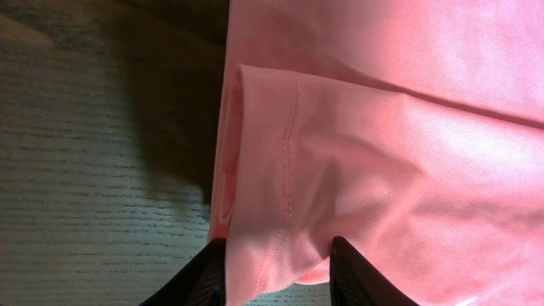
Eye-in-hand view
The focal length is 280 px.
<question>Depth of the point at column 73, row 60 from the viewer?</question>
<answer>Roughly 3.5 inches</answer>
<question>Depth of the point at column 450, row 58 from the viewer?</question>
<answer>Roughly 4.4 inches</answer>
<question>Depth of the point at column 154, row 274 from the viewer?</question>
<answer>Roughly 4.8 inches</answer>
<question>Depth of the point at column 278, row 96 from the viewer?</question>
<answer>Roughly 3.9 inches</answer>
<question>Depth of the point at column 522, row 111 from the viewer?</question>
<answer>Roughly 5.0 inches</answer>
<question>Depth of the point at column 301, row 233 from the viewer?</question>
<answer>Roughly 4.3 inches</answer>
